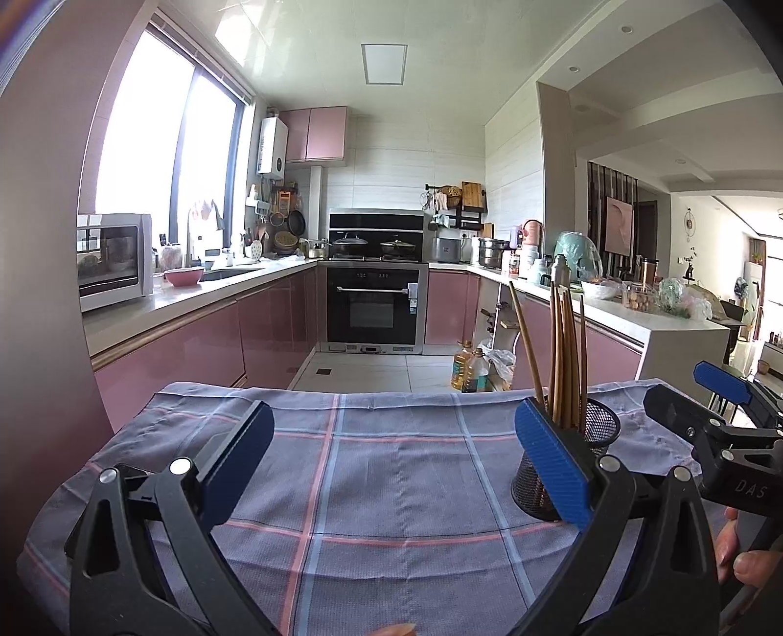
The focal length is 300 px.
Question: I'd like to know the width of the oven at <376, 303>. (in cm)
Answer: I'd put it at 82 centimeters.

Question: From where this photo was taken, how far away is the oven at <376, 303> (cm)?
Answer: It's 249 centimeters away.

Question: Estimate the camera's range to the plaid cloth. (in cm)
Answer: Depth: 23 centimeters.

